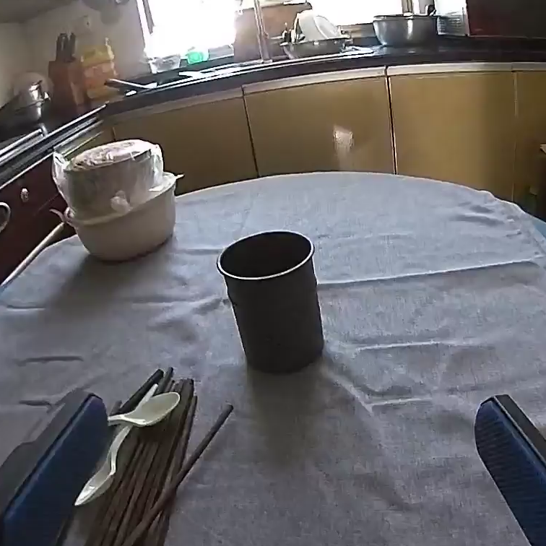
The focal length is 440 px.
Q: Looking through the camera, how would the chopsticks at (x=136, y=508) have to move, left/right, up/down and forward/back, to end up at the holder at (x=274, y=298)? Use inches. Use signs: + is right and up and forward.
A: 3.9, 5.9, 2.8
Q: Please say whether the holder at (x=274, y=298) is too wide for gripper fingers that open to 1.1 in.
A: Yes.
